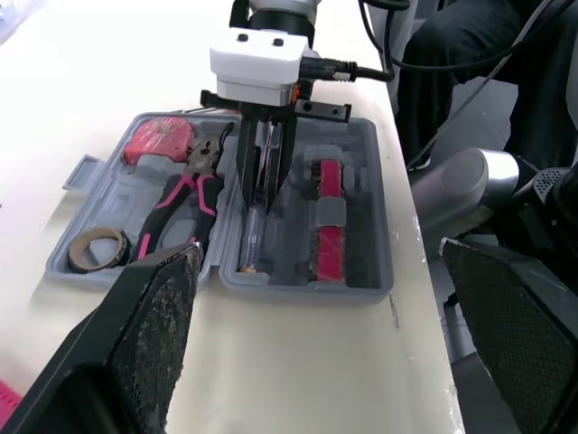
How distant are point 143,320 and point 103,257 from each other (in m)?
0.22

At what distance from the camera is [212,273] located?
10.25 inches

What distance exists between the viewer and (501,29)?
2.787 ft

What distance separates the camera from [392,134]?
1.220ft

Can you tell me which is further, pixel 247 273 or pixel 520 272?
pixel 247 273

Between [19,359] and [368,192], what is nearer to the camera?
[19,359]

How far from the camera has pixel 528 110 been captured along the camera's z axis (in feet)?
2.70

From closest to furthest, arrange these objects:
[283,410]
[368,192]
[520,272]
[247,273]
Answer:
[520,272] < [283,410] < [247,273] < [368,192]

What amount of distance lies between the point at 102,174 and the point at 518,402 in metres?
0.33

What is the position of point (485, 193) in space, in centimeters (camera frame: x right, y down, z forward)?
(22.1, -2.8, 40.1)

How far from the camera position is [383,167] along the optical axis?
0.34 meters

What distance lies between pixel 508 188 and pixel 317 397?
0.32 meters

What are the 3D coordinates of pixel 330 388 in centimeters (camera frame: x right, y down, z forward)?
(2.4, 10.2, 21.4)

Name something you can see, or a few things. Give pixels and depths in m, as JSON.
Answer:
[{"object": "pliers", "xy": [181, 200], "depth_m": 0.290}, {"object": "open tool case", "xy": [368, 217], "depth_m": 0.280}]

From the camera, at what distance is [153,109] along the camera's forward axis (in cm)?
40.2

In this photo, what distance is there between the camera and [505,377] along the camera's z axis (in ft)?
0.24

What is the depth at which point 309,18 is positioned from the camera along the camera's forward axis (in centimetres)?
22.8

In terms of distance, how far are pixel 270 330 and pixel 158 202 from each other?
0.450 ft
